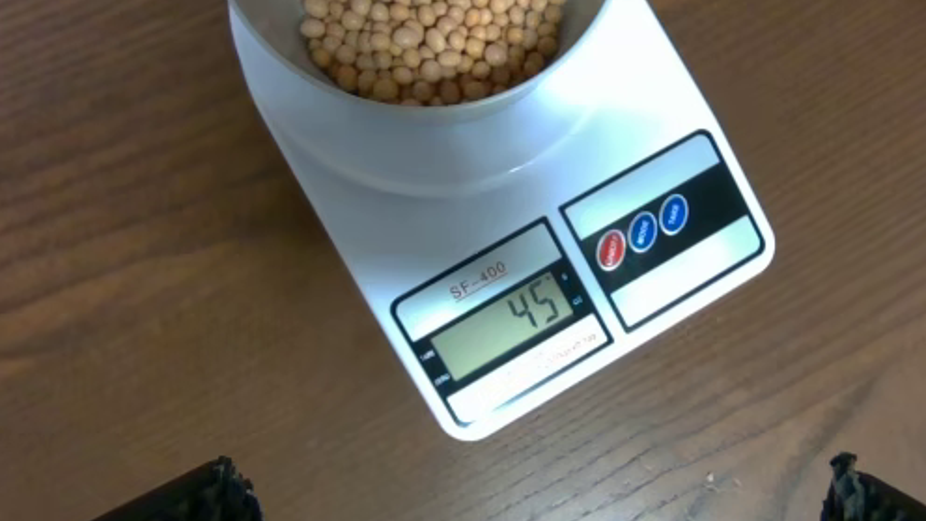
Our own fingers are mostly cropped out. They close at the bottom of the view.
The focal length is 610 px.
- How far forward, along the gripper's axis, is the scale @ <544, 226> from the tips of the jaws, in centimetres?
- About 14.7 cm along the axis.
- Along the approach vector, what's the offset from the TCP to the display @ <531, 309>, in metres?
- Roughly 0.134 m.
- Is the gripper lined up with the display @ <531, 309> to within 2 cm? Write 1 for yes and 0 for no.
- 0
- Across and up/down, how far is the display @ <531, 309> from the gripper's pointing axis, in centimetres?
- Move 0.4 cm to the left and 3.5 cm down.
